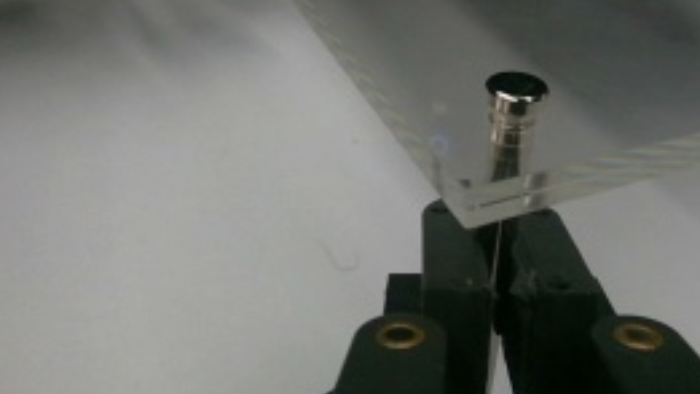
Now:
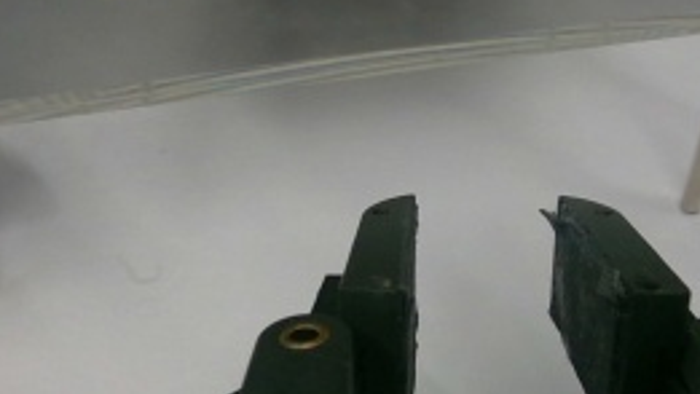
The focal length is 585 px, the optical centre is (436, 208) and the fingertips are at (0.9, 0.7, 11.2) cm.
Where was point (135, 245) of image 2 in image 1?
[338, 233]
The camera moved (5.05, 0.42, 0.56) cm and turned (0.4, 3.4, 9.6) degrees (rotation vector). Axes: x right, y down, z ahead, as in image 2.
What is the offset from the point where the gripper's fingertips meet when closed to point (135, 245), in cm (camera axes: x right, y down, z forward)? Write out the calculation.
Match in image 1: (338, 233)
Lens distortion: small
Without the rotation = (338, 233) rotated by (-0.4, -3.4, -9.6) degrees = (308, 257)
Disparity in x = 308 − 135 = 173 px
Pixels from centre = 308 − 436 = -128 px
Depth = (focal length × move right − pixels from centre × move ahead) ÷ disparity = (585 × 5.05 − (-128) × 0.56) ÷ 173 = (2954.25 − (-71.68)) ÷ 173 = 3025.93 ÷ 173 = 17.5 cm
Right of the camera = (x − centre x) × depth ÷ focal length = (135 − 436) × 17.5 ÷ 585 = -9.0 cm
Down from the camera = (y − centre y) × depth ÷ focal length = (245 − 208) × 17.5 ÷ 585 = 1.1 cm
Offset = (right, down, depth) − fingertips = (-9.0, 1.1, 17.5) − (0.9, 0.7, 11.2) = (-9.9, 0.4, 6.3) cm
Between the fingers? no
